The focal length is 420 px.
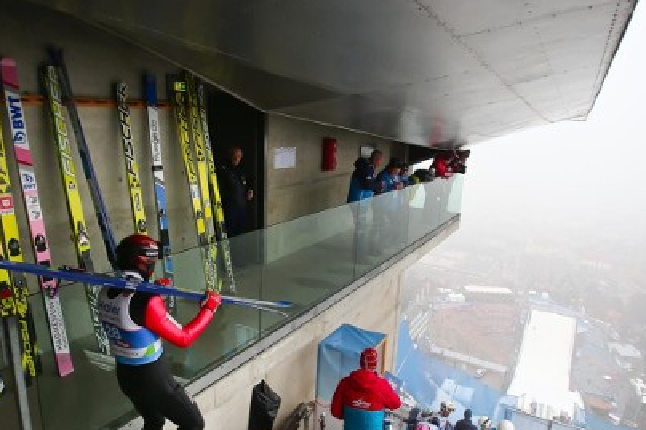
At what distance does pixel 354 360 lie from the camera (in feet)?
26.5

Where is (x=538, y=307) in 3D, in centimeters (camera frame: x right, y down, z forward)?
(1728, 762, 3495)

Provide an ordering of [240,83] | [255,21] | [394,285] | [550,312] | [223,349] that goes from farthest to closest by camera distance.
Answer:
1. [550,312]
2. [394,285]
3. [240,83]
4. [223,349]
5. [255,21]

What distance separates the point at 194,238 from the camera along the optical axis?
5.52m

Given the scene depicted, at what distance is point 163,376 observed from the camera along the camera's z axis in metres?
2.28

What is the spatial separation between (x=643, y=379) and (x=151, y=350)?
98.8 ft

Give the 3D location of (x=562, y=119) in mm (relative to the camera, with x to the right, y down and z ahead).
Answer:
(5334, -2112, 10070)

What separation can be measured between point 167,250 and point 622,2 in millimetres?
4529

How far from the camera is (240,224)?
581 cm

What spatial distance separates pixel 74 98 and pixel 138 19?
5.17 feet

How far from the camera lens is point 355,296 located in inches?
245

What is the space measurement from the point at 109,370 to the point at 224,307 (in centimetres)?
154

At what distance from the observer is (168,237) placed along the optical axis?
4.98 m

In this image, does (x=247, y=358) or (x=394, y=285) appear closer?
(x=247, y=358)

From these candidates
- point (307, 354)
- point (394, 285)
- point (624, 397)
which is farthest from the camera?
point (624, 397)

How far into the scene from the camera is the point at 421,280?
41731 millimetres

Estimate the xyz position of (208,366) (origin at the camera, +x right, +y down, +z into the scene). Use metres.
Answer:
(-1.04, 1.38, 3.67)

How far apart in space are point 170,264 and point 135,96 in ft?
7.58

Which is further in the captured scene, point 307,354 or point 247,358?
point 307,354

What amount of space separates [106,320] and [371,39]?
2.55 meters

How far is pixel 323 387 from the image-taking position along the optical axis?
339 inches

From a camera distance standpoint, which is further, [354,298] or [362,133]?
[362,133]

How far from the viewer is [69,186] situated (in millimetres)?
3875
